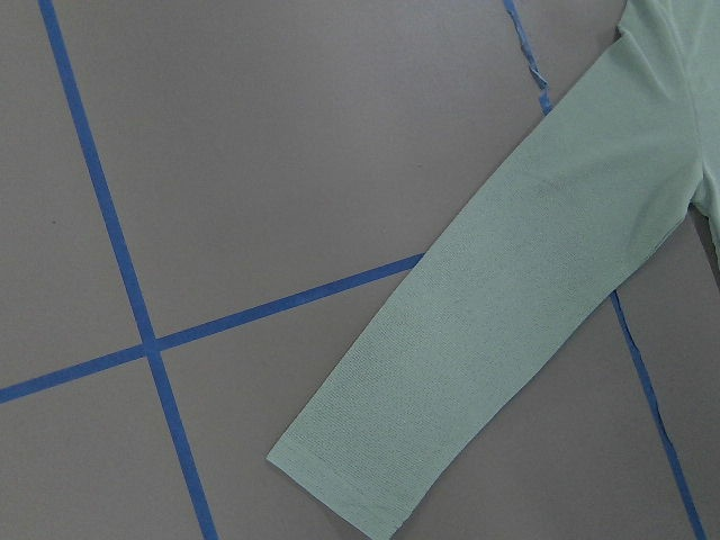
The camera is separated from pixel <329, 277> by 43.4 centimetres.
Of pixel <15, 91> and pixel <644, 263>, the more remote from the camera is pixel <644, 263>.
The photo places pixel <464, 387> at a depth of 44.3 centimetres.
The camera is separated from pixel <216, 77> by 43.6 centimetres.
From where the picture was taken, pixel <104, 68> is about 41.7 centimetres away.
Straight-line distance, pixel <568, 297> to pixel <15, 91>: 48.8 centimetres.
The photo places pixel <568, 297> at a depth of 47.5 centimetres.
